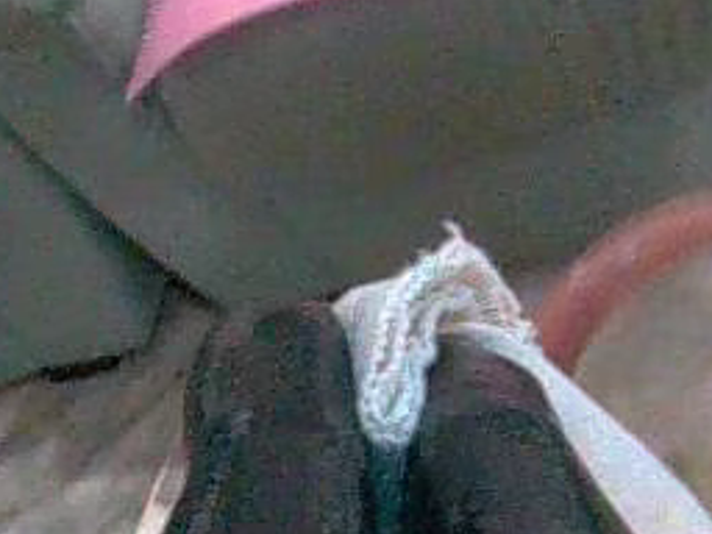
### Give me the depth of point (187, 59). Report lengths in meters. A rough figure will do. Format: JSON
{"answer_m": 0.88}

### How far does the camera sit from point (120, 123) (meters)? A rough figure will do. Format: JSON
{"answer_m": 1.01}

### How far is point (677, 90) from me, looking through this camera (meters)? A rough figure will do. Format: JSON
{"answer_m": 0.89}

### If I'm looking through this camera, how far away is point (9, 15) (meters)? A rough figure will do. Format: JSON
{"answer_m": 0.94}

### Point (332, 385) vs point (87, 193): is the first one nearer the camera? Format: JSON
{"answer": true}

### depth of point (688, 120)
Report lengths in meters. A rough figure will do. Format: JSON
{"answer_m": 0.92}

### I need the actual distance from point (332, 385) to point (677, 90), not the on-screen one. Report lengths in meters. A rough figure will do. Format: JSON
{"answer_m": 0.86}

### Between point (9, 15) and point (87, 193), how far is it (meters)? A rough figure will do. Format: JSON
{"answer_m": 0.21}

